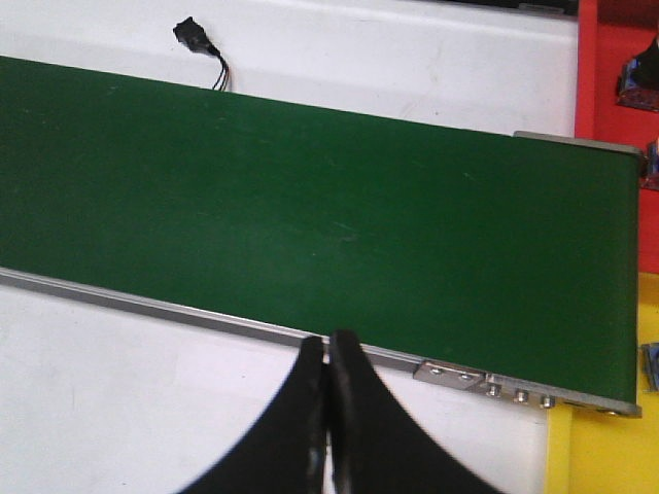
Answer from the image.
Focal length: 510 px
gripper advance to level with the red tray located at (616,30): 369 millimetres
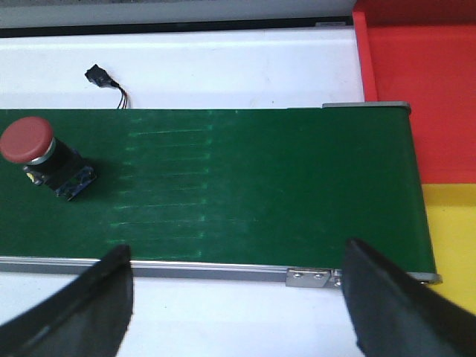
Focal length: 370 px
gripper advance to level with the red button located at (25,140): 160 millimetres
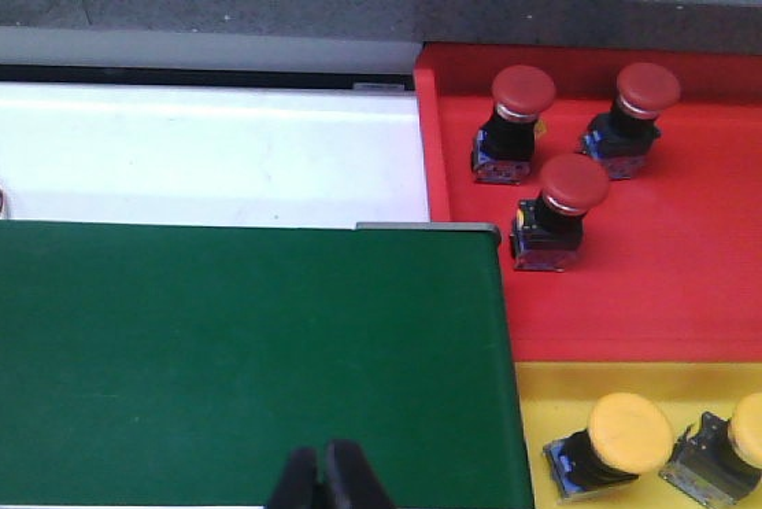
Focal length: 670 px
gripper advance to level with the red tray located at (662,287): 313 millimetres
